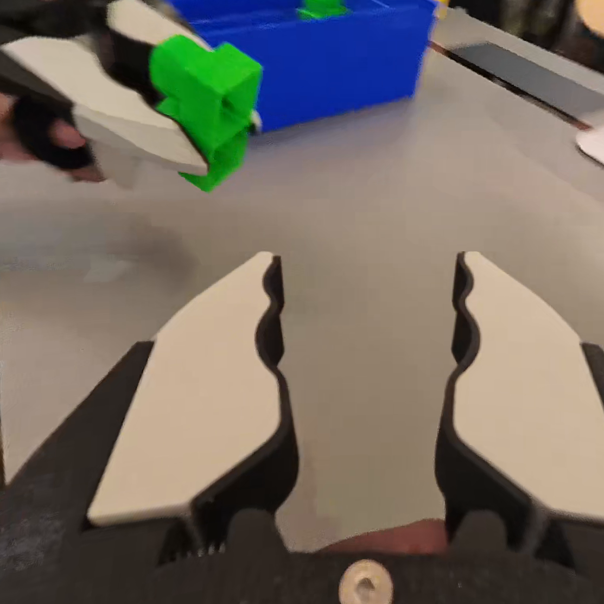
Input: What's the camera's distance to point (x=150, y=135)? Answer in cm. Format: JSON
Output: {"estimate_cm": 20.5}
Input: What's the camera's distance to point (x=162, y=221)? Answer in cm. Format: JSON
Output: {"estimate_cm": 36.8}
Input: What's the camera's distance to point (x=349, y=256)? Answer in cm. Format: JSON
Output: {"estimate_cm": 33.3}
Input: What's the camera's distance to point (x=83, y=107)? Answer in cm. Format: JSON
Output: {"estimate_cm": 20.1}
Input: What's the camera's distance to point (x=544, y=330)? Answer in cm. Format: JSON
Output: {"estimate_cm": 8.7}
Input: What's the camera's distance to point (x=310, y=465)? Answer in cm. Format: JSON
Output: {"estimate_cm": 23.0}
